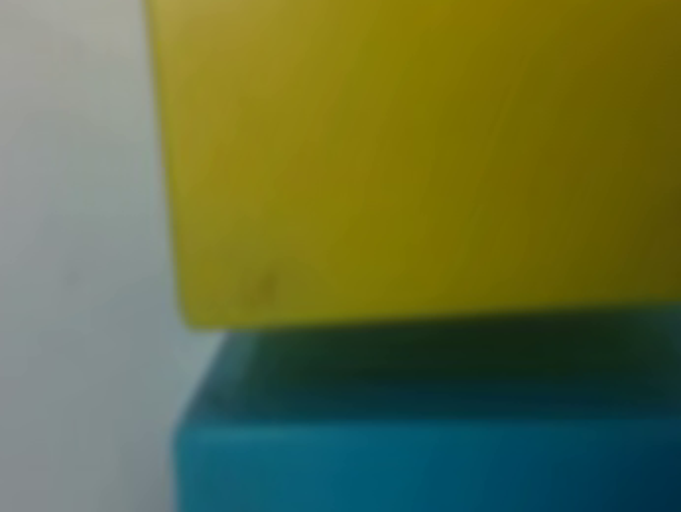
**Question:** How far apart, point to point, are the yellow cube at (473, 48) and point (201, 36)?
**Answer:** 1.6 centimetres

**Question:** How far apart, point to point, are point (512, 414) and point (28, 111)?
A) 26.3 centimetres
B) 12.0 centimetres
C) 5.5 centimetres
D) 57.6 centimetres
**Answer:** C

**Question:** How far apart, point to point, are point (453, 253) and point (256, 217)?
**Answer:** 1.2 centimetres

**Question:** How far apart, point to point, are point (457, 136) and point (197, 138)?
**Answer:** 1.6 centimetres

**Question:** Camera-to-yellow cube at (473, 48) range?
A) 7.2 centimetres
B) 11.7 centimetres
**Answer:** A

**Question:** quick check: point (28, 111) or point (453, 253) closer to cam?
A) point (28, 111)
B) point (453, 253)
**Answer:** B

**Question:** Find the depth of point (457, 136).
A) 7.3 centimetres
B) 13.7 centimetres
C) 25.8 centimetres
D) 48.5 centimetres
**Answer:** A

